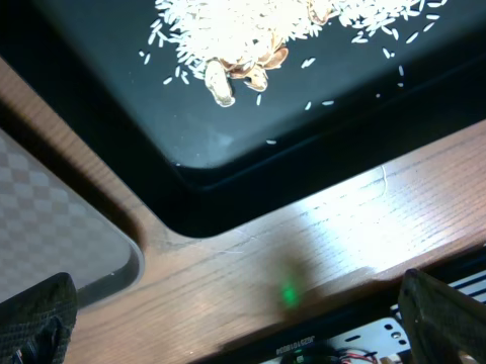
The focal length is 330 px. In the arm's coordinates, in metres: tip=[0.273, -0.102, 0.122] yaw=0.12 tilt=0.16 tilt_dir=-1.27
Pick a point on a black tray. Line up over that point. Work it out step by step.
Black tray: at (183, 147)
Spot straight below the gripper: (225, 118)
Gap right in the image ≈ -0.029 m
Gap up in the image ≈ -0.020 m
Image right, in the arm's axes = (cos(yaw), sin(yaw)) = (cos(0.12), sin(0.12)) = (0.993, 0.120)
Image up, in the arm's axes = (-sin(yaw), cos(yaw)) = (-0.120, 0.993)
Move = gap right * image right + gap up * image up = -0.029 * (0.993, 0.120) + (-0.020) * (-0.120, 0.993) = (-0.026, -0.023) m
Target = tip + move = (0.273, -0.102) + (-0.026, -0.023) = (0.247, -0.125) m
Length of the move = sqrt((-0.026)^2 + (-0.023)^2) = 0.035 m
Lined up already (within 0.02 m)? 0.035 >= 0.02, so no
